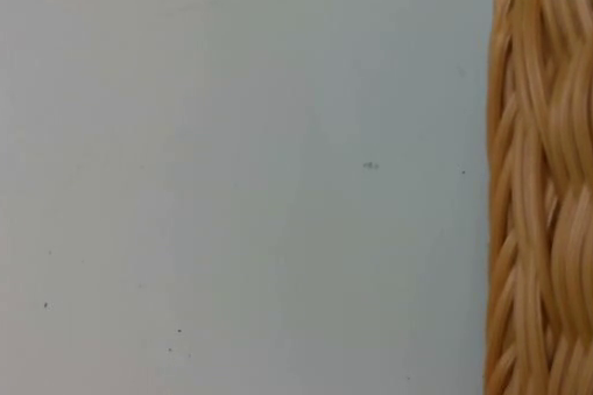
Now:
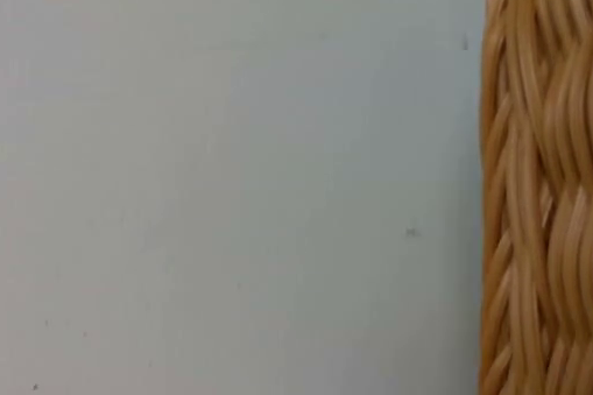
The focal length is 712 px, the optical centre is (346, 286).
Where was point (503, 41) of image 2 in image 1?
moved
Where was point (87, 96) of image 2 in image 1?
[63, 58]
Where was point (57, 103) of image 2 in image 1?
[37, 66]
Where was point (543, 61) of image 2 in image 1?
moved
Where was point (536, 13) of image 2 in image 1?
moved
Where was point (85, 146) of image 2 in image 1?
[64, 101]
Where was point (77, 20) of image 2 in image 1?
out of view
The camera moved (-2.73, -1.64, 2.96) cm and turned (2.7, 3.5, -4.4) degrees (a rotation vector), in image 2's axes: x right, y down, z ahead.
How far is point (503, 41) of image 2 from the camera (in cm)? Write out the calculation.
Same point in image 1: it moved, so can't triangulate
Estimated depth ≈ 14.8 cm
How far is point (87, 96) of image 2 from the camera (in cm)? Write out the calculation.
Same point in image 1: (63, 58)
Lens distortion: small
With the camera's turn undone = (63, 58) rotated by (-2.7, -3.5, 4.4) degrees = (33, 66)
Shift in x = 33 − 87 = -54 px
Pixels from centre = 33 − 346 = -313 px
Depth = (focal length × move right − pixels from centre × move ahead) ÷ shift = (712 × (-2.73) − (-313) × 2.96) ÷ (-54) = (-1943.76 − (-926.48)) ÷ (-54) = -1017.28 ÷ (-54) = 18.8 cm
